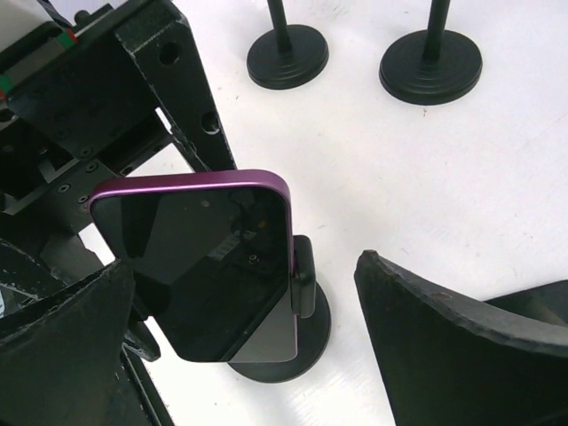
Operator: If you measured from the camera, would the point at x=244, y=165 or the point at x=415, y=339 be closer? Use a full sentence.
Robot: Comparing the point at x=244, y=165 and the point at x=415, y=339, the smaller distance from the camera belongs to the point at x=415, y=339.
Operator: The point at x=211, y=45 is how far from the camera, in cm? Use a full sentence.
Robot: The point at x=211, y=45 appears at a camera distance of 58.5 centimeters.
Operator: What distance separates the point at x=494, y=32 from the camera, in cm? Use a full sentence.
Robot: The distance from the camera to the point at x=494, y=32 is 49.3 centimeters.
